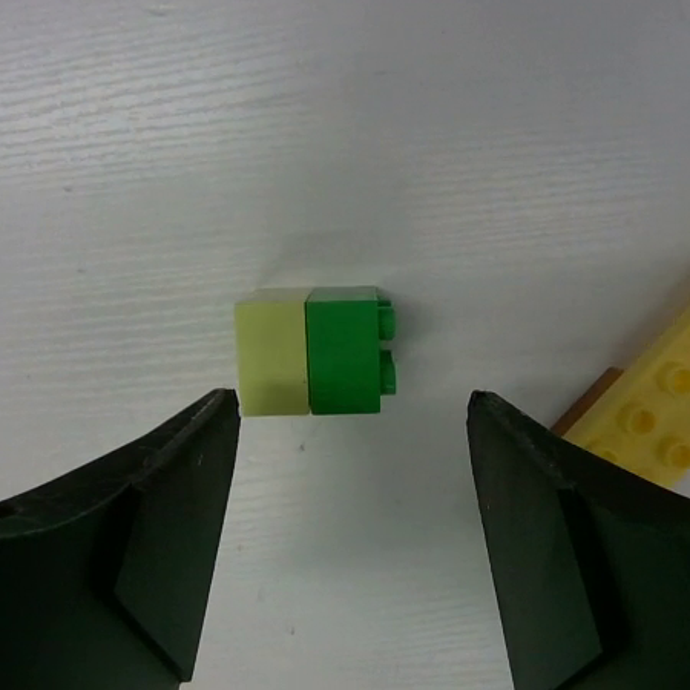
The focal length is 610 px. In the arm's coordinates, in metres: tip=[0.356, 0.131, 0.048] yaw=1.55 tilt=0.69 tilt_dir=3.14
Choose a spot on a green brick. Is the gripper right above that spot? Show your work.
Green brick: at (347, 318)
Going straight down, the gripper lands at: (352, 389)
Gap right in the picture ~ -0.001 m
Gap up in the picture ~ 0.019 m
Picture right, in the arm's axes = (cos(yaw), sin(yaw)) = (cos(1.55), sin(1.55)) = (0.021, 1.000)
Picture up, in the arm's axes = (-sin(yaw), cos(yaw)) = (-1.000, 0.021)
Move = gap right * picture right + gap up * picture up = -0.001 * (0.021, 1.000) + 0.019 * (-1.000, 0.021) = (-0.019, -0.001) m
Target = tip + move = (0.356, 0.131) + (-0.019, -0.001) = (0.337, 0.130) m
Distance to move = sqrt((-0.019)**2 + (-0.001)**2) = 0.019 m
Lined up (within 0.02 m)? 0.019 < 0.02, so yes
